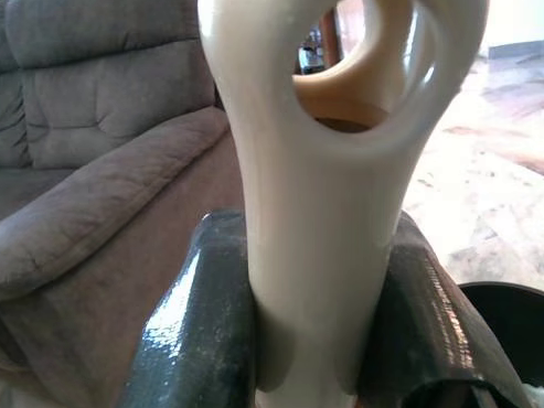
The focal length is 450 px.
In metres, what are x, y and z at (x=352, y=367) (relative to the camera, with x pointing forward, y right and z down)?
(0.072, 0.013, 0.026)

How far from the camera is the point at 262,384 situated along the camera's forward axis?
78 millimetres

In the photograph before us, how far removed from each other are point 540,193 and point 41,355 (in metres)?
1.453

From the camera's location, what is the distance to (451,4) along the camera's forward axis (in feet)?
0.212

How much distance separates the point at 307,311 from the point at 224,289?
12mm

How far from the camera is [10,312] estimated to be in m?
0.830

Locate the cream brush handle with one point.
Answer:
[331, 156]

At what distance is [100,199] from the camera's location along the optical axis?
2.782 ft

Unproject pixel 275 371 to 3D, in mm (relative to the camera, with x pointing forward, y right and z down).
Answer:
(74, 1, 27)

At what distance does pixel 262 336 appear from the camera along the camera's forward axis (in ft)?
0.231

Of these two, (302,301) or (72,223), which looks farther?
(72,223)

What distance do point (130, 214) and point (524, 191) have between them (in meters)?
1.245

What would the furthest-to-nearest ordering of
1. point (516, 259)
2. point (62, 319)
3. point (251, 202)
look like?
point (516, 259) > point (62, 319) > point (251, 202)

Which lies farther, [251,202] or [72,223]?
[72,223]

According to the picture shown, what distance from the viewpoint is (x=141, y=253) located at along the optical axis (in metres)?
0.905

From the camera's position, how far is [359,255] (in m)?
0.059

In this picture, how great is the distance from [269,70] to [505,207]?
1532 millimetres

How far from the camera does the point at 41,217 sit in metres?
0.813
